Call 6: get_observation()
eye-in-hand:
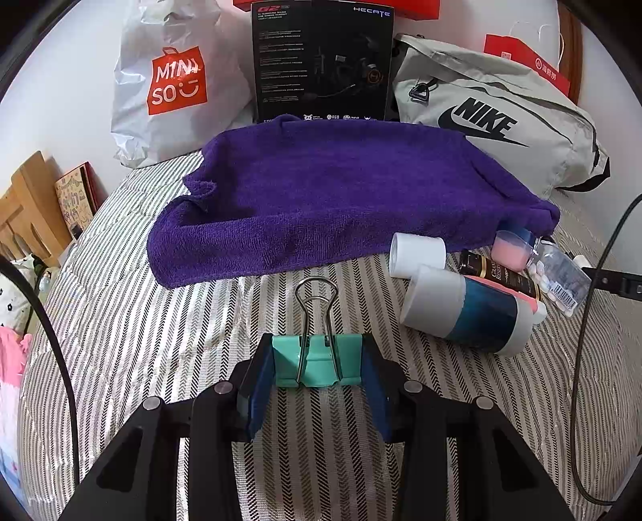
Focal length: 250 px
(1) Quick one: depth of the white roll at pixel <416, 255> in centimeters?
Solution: 13.4 centimetres.
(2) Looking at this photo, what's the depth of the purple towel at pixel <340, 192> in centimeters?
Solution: 20.6 centimetres.
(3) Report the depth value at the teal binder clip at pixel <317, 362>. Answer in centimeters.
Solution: 10.7 centimetres.
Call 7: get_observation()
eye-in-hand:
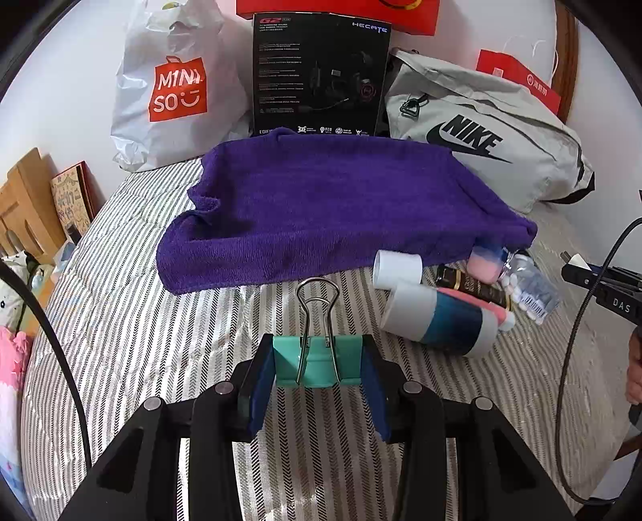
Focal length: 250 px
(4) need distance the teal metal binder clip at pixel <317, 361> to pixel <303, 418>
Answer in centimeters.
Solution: 4.2 centimetres.
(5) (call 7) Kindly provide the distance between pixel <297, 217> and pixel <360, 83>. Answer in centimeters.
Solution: 27.9 centimetres.
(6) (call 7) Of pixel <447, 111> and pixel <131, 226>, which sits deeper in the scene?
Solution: Pixel <447, 111>.
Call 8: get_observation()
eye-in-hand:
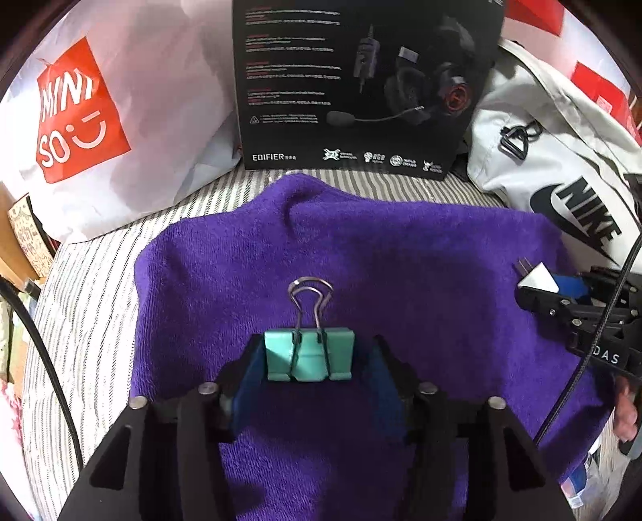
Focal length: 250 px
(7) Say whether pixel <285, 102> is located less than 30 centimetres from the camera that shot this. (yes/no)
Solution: Yes.
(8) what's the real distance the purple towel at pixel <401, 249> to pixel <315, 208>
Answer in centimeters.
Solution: 6.2 centimetres.
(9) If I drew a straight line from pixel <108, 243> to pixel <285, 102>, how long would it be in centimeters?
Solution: 19.3 centimetres.
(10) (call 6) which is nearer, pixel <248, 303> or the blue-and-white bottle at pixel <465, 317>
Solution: The blue-and-white bottle at pixel <465, 317>.
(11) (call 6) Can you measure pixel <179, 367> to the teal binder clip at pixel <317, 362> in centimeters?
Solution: 7.7 centimetres.
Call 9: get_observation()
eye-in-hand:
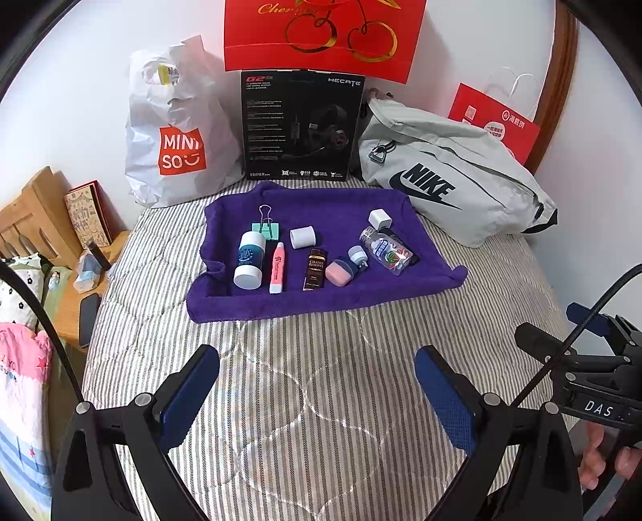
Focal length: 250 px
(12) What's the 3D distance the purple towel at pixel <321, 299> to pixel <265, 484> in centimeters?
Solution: 22.3 centimetres.
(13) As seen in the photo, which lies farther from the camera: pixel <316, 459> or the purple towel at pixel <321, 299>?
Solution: The purple towel at pixel <321, 299>.
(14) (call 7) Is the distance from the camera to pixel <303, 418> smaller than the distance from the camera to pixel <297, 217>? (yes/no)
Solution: Yes.
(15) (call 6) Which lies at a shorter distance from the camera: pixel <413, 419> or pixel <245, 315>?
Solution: Pixel <413, 419>.
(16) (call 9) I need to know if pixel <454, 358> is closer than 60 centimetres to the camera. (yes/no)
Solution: Yes.
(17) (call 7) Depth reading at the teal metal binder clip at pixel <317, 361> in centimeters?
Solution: 10.5 centimetres.
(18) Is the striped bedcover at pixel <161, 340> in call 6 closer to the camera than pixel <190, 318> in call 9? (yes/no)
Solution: Yes.
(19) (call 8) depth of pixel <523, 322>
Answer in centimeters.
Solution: 13.7 centimetres.
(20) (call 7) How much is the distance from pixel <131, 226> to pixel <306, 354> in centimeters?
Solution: 25.4 centimetres.
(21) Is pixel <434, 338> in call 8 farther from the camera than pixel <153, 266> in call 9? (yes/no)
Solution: No.
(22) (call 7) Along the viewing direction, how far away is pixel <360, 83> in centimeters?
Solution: 29.6 centimetres.
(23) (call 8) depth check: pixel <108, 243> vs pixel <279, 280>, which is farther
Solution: Pixel <108, 243>.
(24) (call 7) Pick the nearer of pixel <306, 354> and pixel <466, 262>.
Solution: Pixel <306, 354>.
